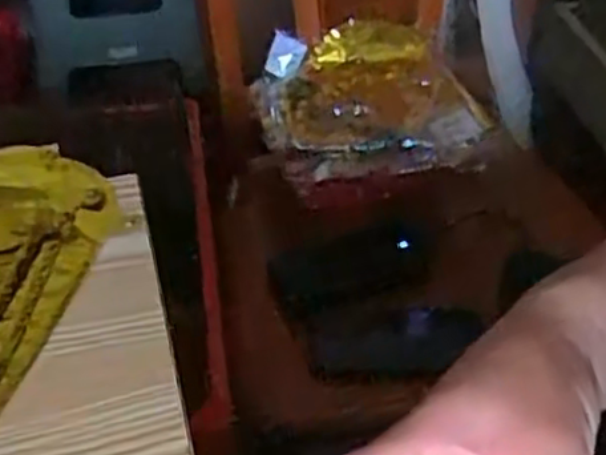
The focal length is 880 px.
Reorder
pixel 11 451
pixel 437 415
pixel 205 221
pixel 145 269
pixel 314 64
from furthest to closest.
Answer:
1. pixel 314 64
2. pixel 205 221
3. pixel 145 269
4. pixel 11 451
5. pixel 437 415

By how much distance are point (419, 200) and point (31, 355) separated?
0.603m

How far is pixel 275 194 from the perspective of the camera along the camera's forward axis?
36.08 inches

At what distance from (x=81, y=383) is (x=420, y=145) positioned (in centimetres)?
61.2

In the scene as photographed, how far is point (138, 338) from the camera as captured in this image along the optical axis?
413 mm

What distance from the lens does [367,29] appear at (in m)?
1.081

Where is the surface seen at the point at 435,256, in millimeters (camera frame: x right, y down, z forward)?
(143, 31, 959)

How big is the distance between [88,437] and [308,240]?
0.578 metres

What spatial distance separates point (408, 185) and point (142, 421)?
0.611m

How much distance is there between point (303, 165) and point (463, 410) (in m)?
0.641

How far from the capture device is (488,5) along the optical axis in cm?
112.4

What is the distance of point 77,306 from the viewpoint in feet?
1.405

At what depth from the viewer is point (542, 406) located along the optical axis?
30.0cm

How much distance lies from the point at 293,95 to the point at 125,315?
0.610 meters

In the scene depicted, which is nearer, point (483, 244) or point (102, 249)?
point (102, 249)

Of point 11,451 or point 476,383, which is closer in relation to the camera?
point 476,383

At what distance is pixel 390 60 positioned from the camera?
105.9 cm

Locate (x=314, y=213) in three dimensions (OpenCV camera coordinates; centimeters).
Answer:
(1.2, -1.5, 93.1)

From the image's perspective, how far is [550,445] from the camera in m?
0.292

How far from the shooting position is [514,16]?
115.1 cm

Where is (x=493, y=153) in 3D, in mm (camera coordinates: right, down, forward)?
(211, -82, 978)

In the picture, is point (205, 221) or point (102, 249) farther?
point (205, 221)

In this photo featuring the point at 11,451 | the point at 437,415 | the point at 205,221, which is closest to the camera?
the point at 437,415
